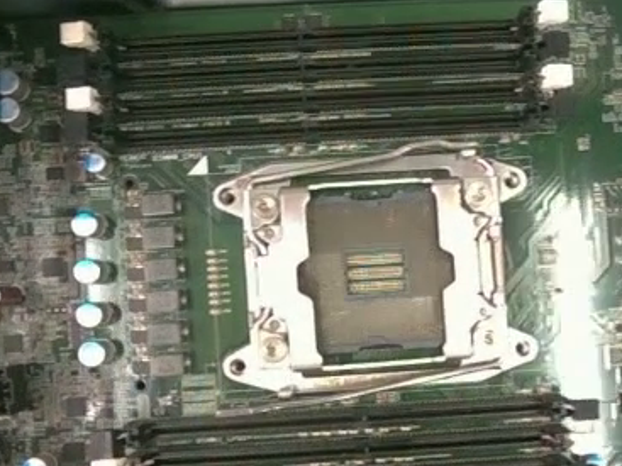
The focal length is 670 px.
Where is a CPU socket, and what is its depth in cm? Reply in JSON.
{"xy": [377, 278], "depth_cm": 22.0}
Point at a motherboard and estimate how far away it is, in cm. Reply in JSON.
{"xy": [297, 277], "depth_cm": 21.8}
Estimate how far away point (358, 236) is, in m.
0.22
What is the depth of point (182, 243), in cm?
22.0
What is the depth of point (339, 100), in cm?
21.9
